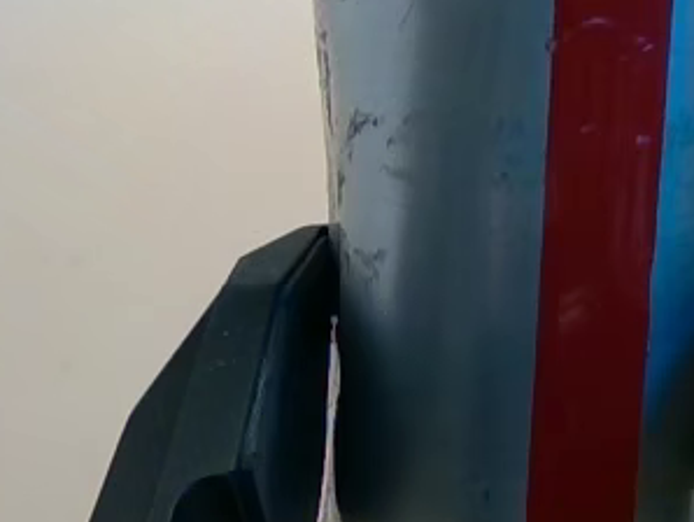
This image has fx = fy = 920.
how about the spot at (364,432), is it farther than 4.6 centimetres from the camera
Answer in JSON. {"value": true}
